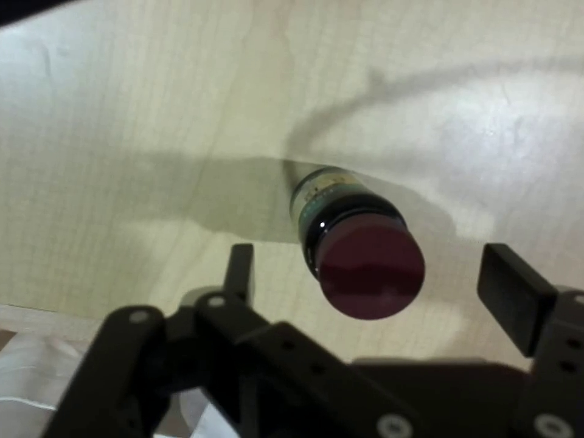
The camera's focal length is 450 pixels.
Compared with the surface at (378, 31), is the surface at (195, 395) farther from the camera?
yep
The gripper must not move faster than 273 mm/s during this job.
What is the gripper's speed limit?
The gripper's speed limit is 273 mm/s.
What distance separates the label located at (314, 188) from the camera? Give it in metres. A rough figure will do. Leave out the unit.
0.22
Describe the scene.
A small dark bottle with a dark red lid stands on a pale wood-grain surface, seen from above. Black gripper parts reach in from the bottom and right, and some whitish material shows in the lower left corner. Soft shadows fall across the surface.
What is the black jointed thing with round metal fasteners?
A gripper
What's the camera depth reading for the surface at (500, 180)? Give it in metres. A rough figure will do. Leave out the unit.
0.26
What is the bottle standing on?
The bottle is standing on a pale wood-grain surface.
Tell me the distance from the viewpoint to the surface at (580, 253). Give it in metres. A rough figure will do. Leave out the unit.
0.28
